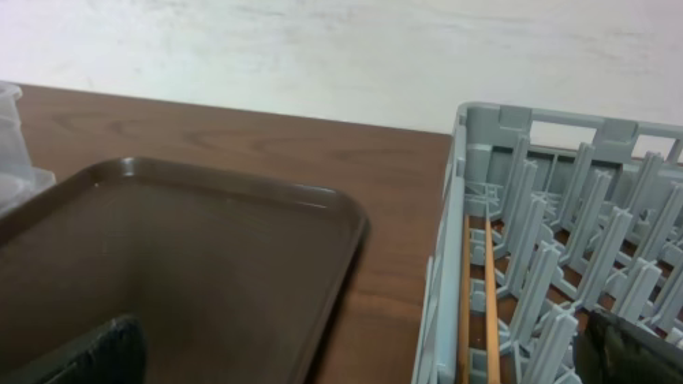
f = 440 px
The range from the camera to the spot at x=476, y=171 is 18 inches.
Seen from the camera, of the spot at x=241, y=193 and the spot at x=323, y=257 the further one is the spot at x=241, y=193.
Between the spot at x=492, y=381 and the spot at x=394, y=74, the object deeper in the scene is the spot at x=394, y=74.
The spot at x=394, y=74 lies at a distance from the spot at x=548, y=334 of about 17 inches.
From where the picture was taken, the spot at x=548, y=334 is about 8 inches away.
The estimated depth of the spot at x=353, y=280 from the camera is 14 inches.
